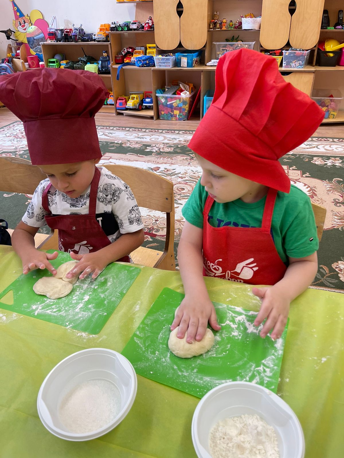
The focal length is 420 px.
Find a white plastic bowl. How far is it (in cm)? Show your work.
Pixel: (81, 374)
Endpoints: (38, 414), (129, 361)
Size in the image = sqrt((129 - 38)**2 + (414 - 361)**2) = 105 px
Real size ~ 15.6 cm
Depth = focal length * real size / size in the image = 420 * 15.6 / 105 = 62.4 cm
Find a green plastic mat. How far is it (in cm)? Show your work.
Pixel: (213, 363)
Endpoints: (127, 343), (281, 358)
Size in the image = sqrt((281 - 127)**2 + (358 - 343)**2) = 155 px
Real size ~ 25.6 cm
Depth = focal length * real size / size in the image = 420 * 25.6 / 155 = 69.4 cm
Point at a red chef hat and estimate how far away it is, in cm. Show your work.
Pixel: (254, 118)
Endpoints: (253, 51), (256, 182)
Size in the image = sqrt((256 - 253)**2 + (182 - 51)**2) = 131 px
Real size ~ 22.6 cm
Depth = focal length * real size / size in the image = 420 * 22.6 / 131 = 72.5 cm
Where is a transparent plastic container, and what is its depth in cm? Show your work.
Pixel: (230, 47)
Endpoints: (215, 49), (255, 42)
Size in the image = sqrt((255 - 215)**2 + (49 - 42)**2) = 41 px
Real size ~ 32.9 cm
Depth = focal length * real size / size in the image = 420 * 32.9 / 41 = 337.0 cm
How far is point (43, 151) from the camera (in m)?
0.896
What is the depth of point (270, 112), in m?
0.708
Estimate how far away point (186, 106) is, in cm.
362.9
